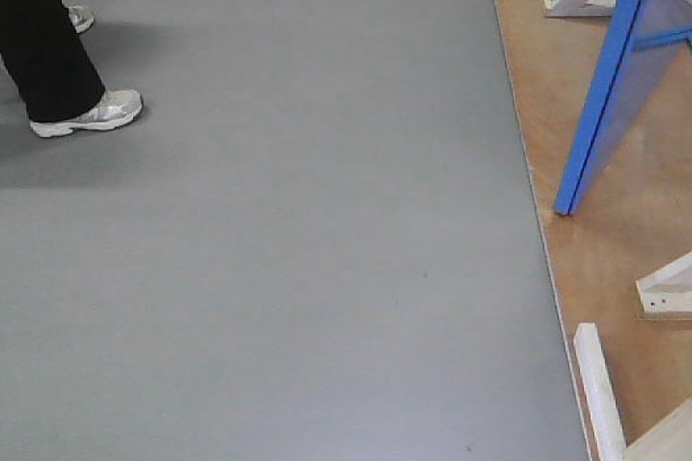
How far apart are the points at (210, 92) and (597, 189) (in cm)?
115.6
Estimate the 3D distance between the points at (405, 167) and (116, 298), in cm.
77.9
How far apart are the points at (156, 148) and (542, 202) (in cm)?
107.4
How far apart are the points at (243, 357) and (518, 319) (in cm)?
60.7
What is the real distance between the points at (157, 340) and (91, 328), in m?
0.154
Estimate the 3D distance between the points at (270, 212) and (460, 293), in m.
0.522
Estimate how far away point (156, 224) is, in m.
1.650
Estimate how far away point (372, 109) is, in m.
1.900
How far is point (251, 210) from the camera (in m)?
1.659
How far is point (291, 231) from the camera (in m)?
1.616
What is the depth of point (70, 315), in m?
1.495
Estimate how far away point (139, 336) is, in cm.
145.8
